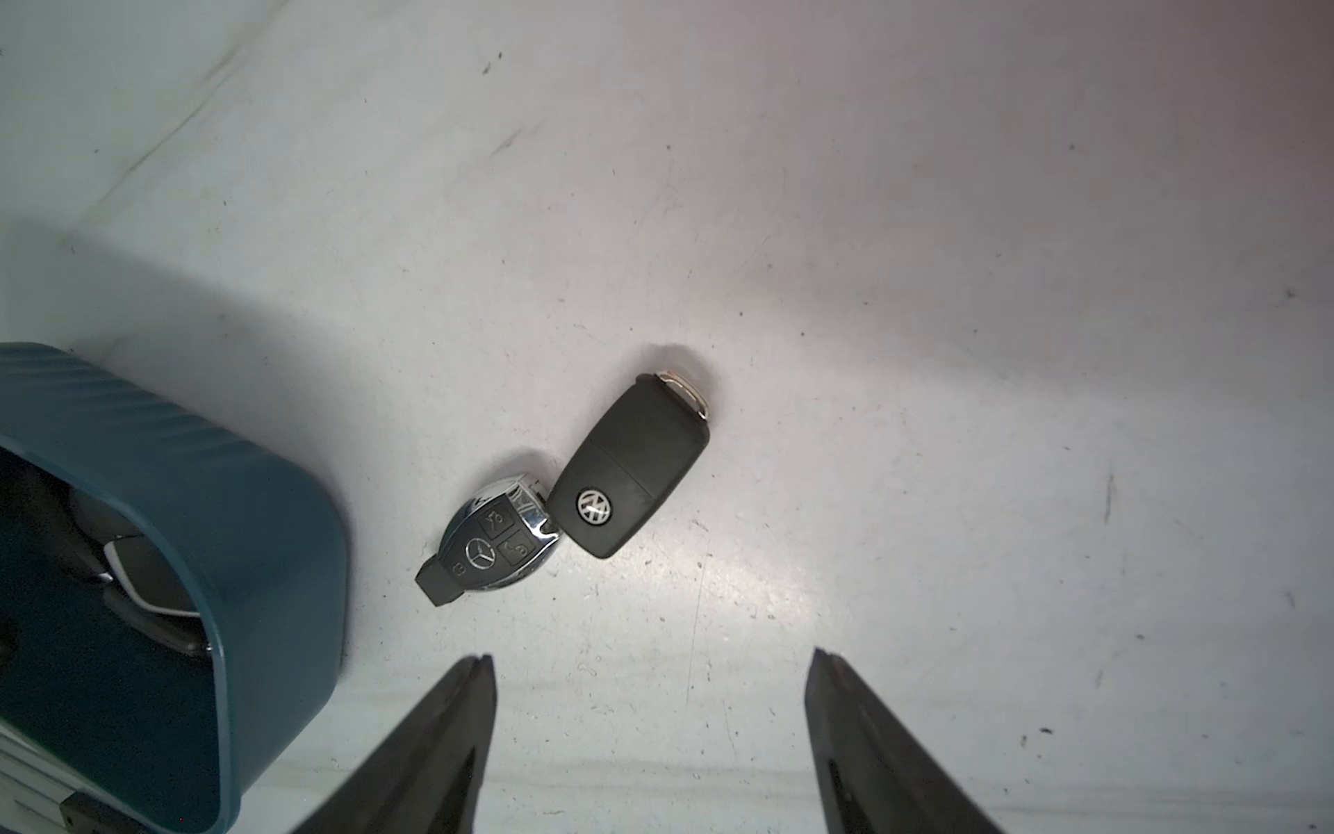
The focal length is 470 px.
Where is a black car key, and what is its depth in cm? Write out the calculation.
Location: (646, 441)
Edges: (573, 538), (689, 385)
Size in pixels = √((689 − 573)² + (538 − 385)²) = 192 px
Real size ≈ 6.5 cm
Distance = focal length × real size / size in pixels = 470 × 6.5 / 192 = 15.9 cm
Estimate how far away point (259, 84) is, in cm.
17.7
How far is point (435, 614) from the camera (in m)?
0.218
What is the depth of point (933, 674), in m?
0.161
